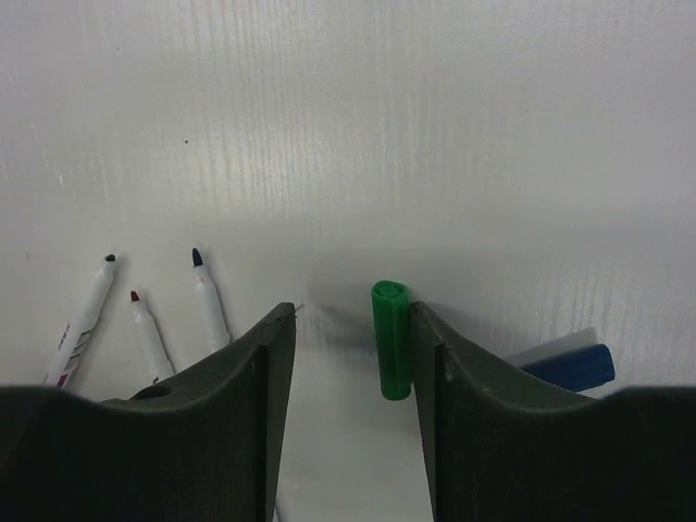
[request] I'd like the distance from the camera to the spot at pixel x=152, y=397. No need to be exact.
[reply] 70 mm
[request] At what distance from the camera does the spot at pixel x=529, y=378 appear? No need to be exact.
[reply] 82 mm
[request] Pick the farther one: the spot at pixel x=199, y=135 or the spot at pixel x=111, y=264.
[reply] the spot at pixel x=111, y=264
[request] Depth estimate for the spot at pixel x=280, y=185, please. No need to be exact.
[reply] 151 mm
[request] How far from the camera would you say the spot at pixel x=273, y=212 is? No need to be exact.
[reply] 154 mm
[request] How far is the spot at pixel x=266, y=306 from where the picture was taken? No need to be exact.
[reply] 164 mm
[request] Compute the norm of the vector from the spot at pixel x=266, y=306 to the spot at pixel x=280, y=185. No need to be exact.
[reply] 47 mm
